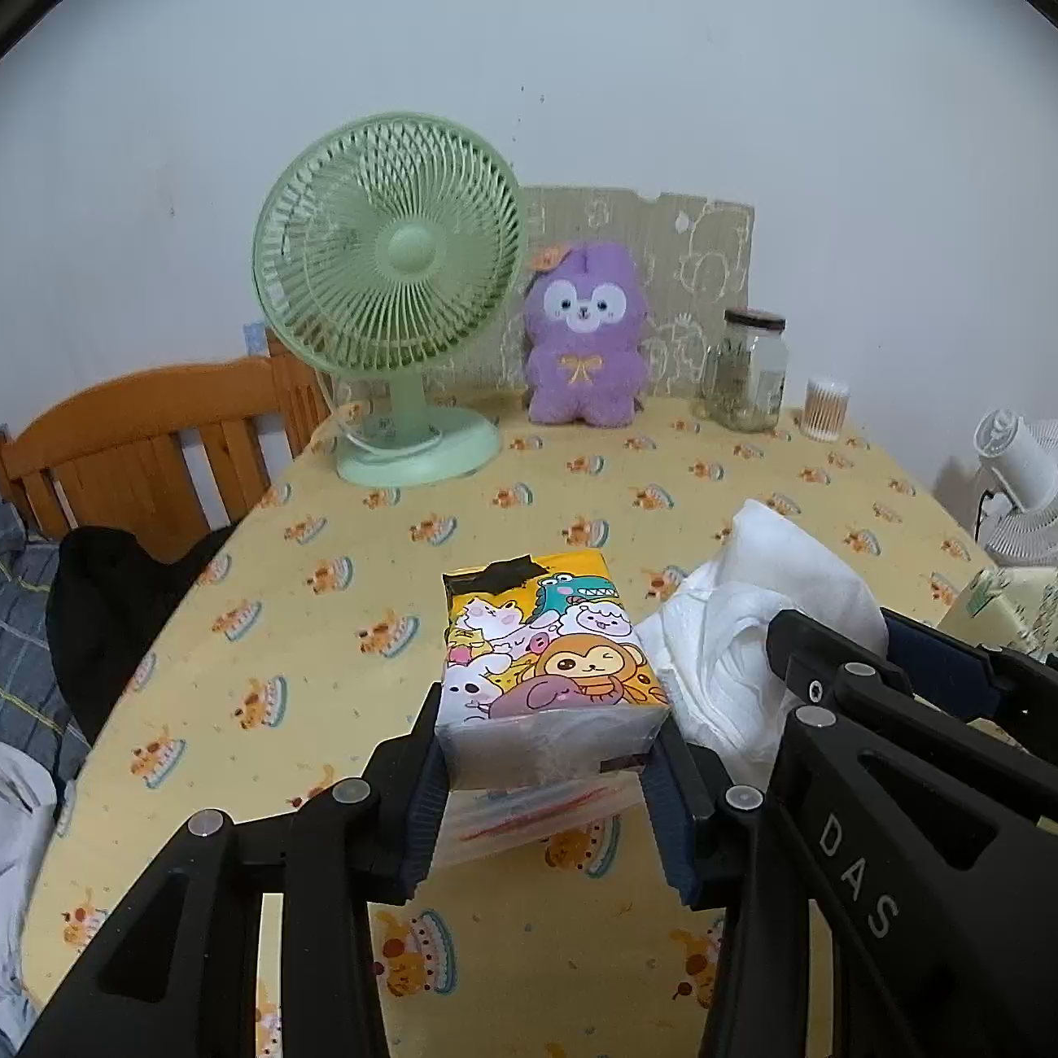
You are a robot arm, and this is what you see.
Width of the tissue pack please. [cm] 4.6cm
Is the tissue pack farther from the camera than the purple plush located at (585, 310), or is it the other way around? the purple plush
